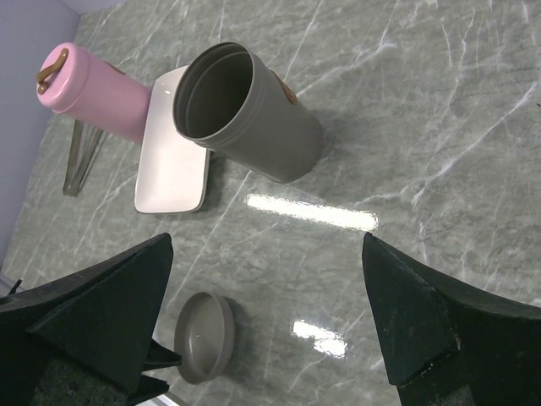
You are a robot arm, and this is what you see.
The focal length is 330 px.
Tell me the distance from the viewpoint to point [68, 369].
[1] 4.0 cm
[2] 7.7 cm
[2]
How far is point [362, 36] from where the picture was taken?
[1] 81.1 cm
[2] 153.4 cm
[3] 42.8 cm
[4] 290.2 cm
[3]
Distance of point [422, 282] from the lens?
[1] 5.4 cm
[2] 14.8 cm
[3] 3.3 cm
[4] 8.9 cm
[4]
